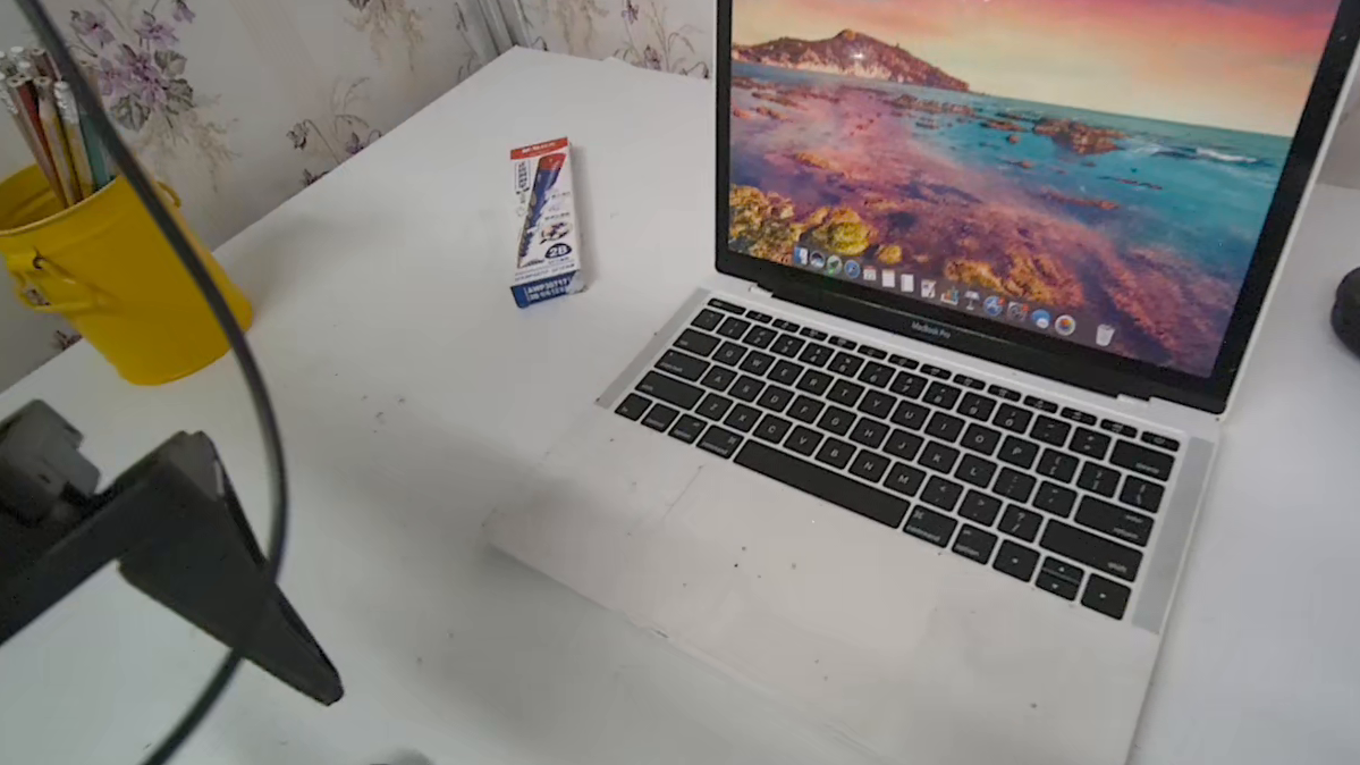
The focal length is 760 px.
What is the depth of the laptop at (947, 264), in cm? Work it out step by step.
Actual size ≈ 30.0 cm
Edge pixels: (715, 187), (1242, 363)
Size in pixels = √((1242 − 715)² + (363 − 187)²) = 556 px
Distance = focal length × actual size ÷ size in pixels = 760 × 30.0 ÷ 556 = 41.0 cm
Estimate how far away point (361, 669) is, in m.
0.354
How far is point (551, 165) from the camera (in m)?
0.607
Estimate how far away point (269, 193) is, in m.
0.699
